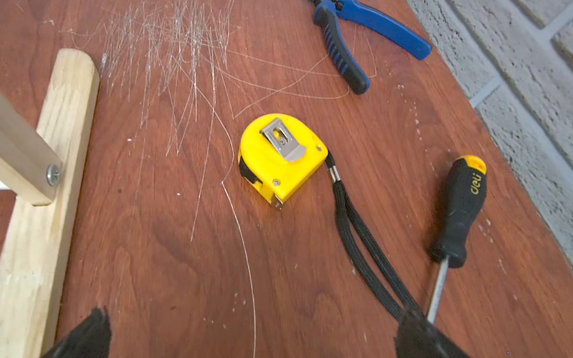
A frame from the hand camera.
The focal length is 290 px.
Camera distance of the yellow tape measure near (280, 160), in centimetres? The yellow tape measure near (280, 160) sits about 19.5 cm away.
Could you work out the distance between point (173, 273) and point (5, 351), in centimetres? I'd say 8.0 cm.
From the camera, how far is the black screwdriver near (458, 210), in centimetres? Approximately 22.8 cm.
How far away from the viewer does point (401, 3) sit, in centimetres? 37.7 cm from the camera.
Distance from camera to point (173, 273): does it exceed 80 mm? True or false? True.
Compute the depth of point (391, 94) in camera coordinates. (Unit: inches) The camera is 11.6 in from point (391, 94).
